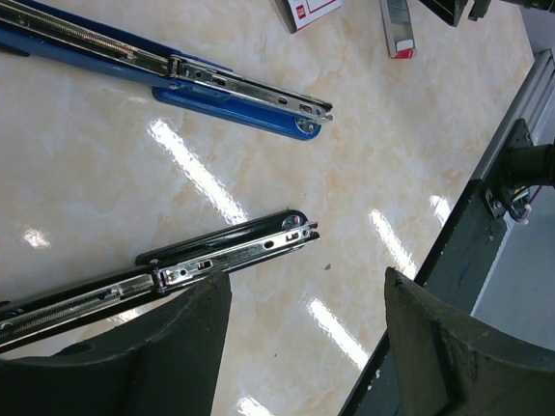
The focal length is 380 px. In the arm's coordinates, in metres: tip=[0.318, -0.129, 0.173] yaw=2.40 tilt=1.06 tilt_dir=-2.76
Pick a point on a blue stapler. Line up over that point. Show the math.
Blue stapler: pixel (26, 28)
Spot straight below the gripper: (187, 266)
Gap right in the image ≈ -0.091 m
Gap up in the image ≈ 0.131 m
Image right, in the arm's axes = (cos(yaw), sin(yaw)) = (cos(2.40), sin(2.40)) = (-0.737, 0.675)
Image up, in the arm's axes = (-sin(yaw), cos(yaw)) = (-0.675, -0.737)
Move = gap right × image right + gap up × image up = -0.091 × (-0.737, 0.675) + 0.131 × (-0.675, -0.737) = (-0.021, -0.158) m
New position = tip + move = (0.318, -0.129) + (-0.021, -0.158) = (0.297, -0.287) m
Distance to move = √((-0.021)² + (-0.158)²) = 0.159 m
Lined up to begin with (within 0.02 m)? 0.159 ≥ 0.02, so no
